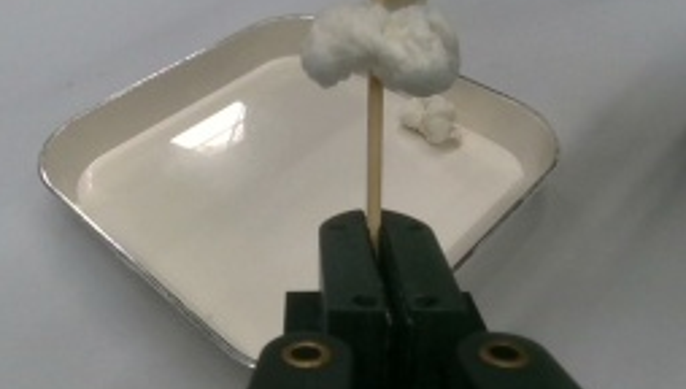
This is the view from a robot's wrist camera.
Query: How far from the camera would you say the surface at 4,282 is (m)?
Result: Approx. 0.188 m.
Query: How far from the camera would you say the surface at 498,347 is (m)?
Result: Approx. 0.073 m.
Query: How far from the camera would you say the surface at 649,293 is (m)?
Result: Approx. 0.193 m.
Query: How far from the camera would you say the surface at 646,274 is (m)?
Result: Approx. 0.199 m.
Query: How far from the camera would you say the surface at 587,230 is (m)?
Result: Approx. 0.213 m.
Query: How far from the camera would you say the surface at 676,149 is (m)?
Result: Approx. 0.246 m.
